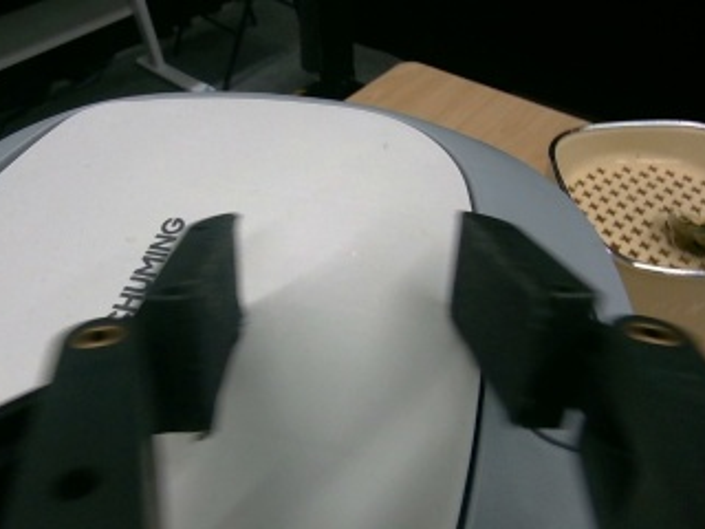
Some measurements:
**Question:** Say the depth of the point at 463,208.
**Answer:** 10.9 cm

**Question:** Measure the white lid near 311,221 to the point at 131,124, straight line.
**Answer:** 9.2 cm

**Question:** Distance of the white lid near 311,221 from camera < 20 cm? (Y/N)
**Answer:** Y

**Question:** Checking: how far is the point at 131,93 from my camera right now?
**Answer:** 185.3 cm

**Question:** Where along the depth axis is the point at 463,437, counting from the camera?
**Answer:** 7.3 cm

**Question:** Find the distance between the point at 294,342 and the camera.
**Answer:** 8.4 cm

